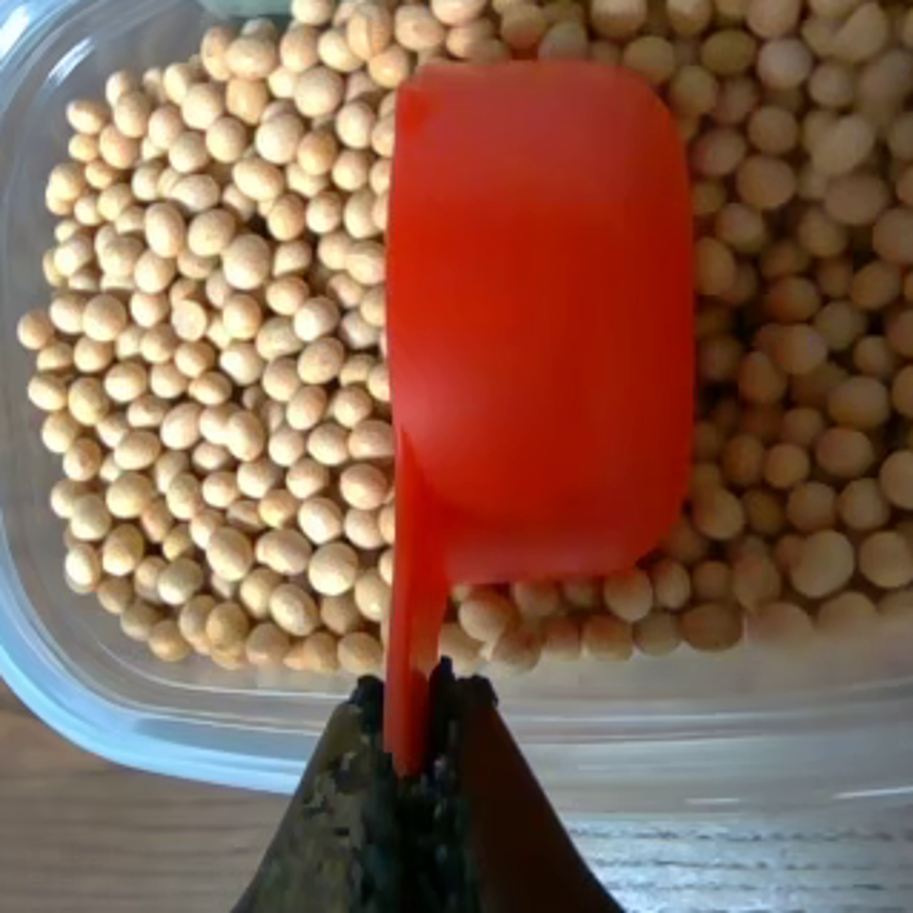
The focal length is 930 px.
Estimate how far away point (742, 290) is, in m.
0.102
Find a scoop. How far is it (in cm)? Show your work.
Position in the image: (539, 187)
Endpoints: (395, 418), (690, 420)
Size in pixels = √((690 - 395)² + (420 - 418)²) = 295 px
Physical size ≈ 2.8 cm
Distance = focal length × physical size / size in pixels = 930 × 2.8 / 295 = 8.8 cm
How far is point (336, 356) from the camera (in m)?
0.129
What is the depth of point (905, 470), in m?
0.096
